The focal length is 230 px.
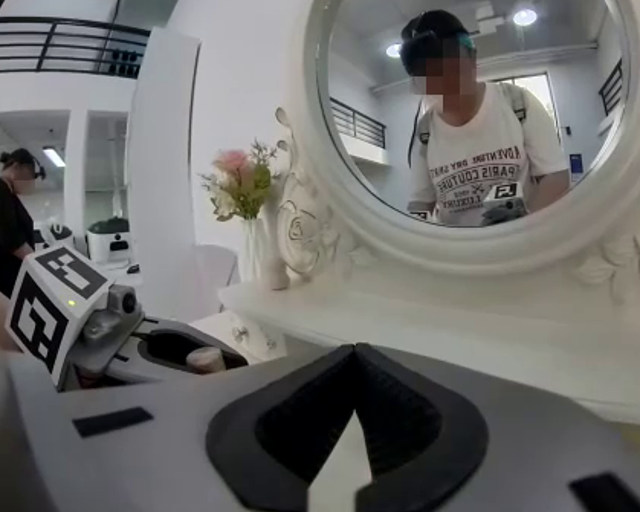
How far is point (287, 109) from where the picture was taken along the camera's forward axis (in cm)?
37.1

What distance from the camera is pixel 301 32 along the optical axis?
31.7 centimetres

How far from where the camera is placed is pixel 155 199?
903 mm

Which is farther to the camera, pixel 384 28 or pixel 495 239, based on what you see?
pixel 384 28

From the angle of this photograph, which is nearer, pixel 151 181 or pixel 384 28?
pixel 384 28

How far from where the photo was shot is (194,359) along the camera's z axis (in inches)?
6.97

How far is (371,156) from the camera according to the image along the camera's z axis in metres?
0.31

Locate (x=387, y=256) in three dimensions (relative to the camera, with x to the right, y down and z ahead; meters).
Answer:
(0.089, 0.001, 0.297)

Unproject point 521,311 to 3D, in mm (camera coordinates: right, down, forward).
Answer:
(212, 65, 191)

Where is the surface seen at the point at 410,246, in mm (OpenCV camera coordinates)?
(107, -10, 261)

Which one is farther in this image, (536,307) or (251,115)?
(251,115)

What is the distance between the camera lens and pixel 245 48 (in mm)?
514

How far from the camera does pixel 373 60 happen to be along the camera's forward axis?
0.28m

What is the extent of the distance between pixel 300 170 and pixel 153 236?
88.2 centimetres

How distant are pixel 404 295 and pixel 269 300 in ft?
0.67

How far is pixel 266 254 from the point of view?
510 mm

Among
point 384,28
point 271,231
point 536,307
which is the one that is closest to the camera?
point 536,307

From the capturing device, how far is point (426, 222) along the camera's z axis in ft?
0.84

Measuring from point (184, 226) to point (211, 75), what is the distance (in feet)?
2.15

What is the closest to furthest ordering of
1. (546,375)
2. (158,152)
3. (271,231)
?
(546,375)
(271,231)
(158,152)

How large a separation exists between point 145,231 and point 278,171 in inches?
32.18

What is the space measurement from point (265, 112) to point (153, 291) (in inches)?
36.05

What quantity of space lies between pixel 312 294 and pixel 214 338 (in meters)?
0.17
